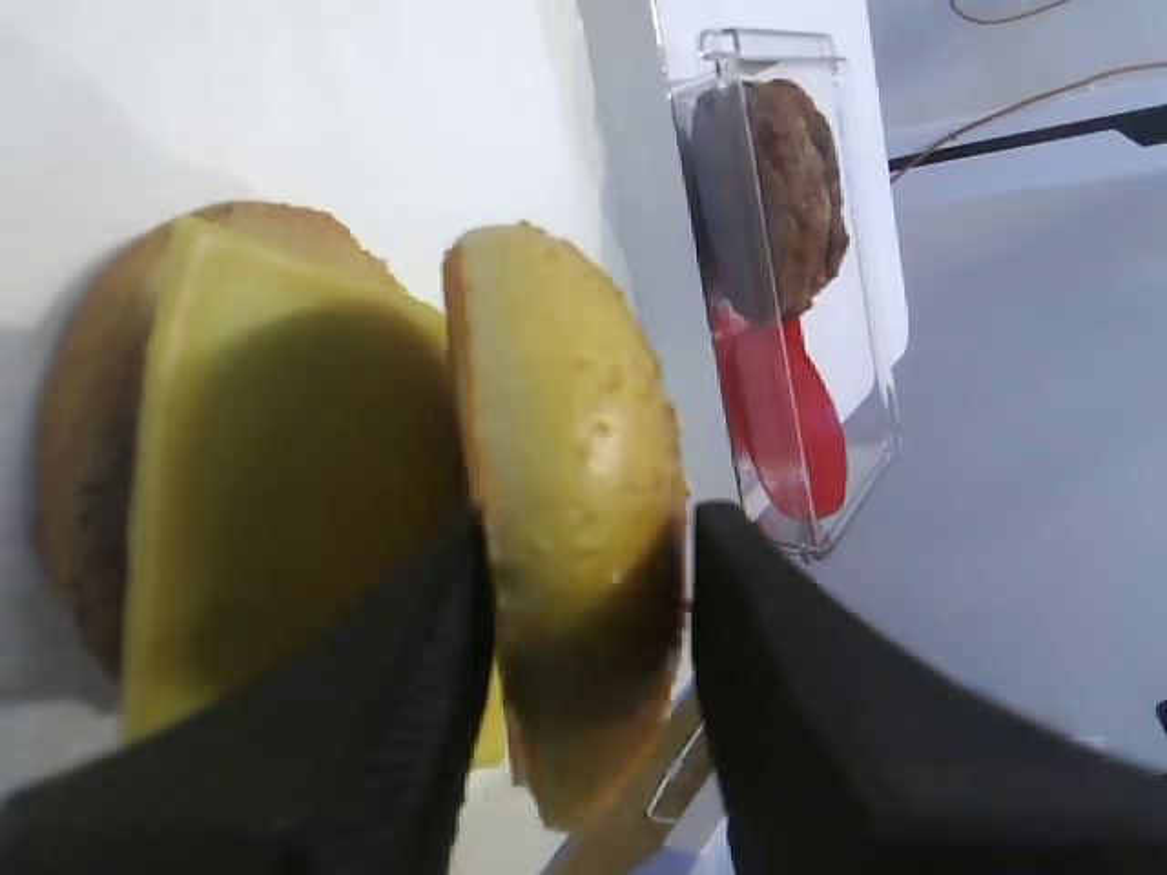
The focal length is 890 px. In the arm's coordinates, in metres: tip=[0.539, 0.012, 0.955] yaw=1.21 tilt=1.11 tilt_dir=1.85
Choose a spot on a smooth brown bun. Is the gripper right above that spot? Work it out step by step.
Smooth brown bun: at (86, 427)
Spot straight below the gripper: (593, 601)
Gap right in the image ≈ -0.025 m
Gap up in the image ≈ 0.028 m
Image right, in the arm's axes = (cos(yaw), sin(yaw)) = (cos(1.21), sin(1.21)) = (0.353, 0.936)
Image up, in the arm's axes = (-sin(yaw), cos(yaw)) = (-0.936, 0.353)
Move = gap right * image right + gap up * image up = -0.025 * (0.353, 0.936) + 0.028 * (-0.936, 0.353) = (-0.035, -0.014) m
Target = tip + move = (0.539, 0.012) + (-0.035, -0.014) = (0.504, -0.002) m
Length of the move = sqrt((-0.035)^2 + (-0.014)^2) = 0.038 m
Lined up (within 0.02 m)? 0.038 >= 0.02, so no
